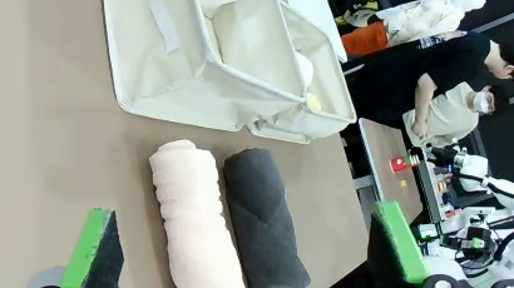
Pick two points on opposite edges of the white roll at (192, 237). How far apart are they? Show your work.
Real size ~ 6.6 cm
Endpoints: (168, 244), (227, 229)
Apparent size = sqrt((227 - 168)**2 + (244 - 229)**2) = 61 px
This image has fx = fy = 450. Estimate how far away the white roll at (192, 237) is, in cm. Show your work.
Distance from the camera = focal length * real size / apparent size = 450 * 6.6 / 61 = 48.7 cm
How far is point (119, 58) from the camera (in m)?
0.522
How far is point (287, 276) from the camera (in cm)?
55.9
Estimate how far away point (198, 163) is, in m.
0.489
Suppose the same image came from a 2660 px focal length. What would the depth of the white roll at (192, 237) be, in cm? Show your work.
Distance from the camera = focal length * real size / apparent size = 2660 * 6.6 / 61 = 287.8 cm
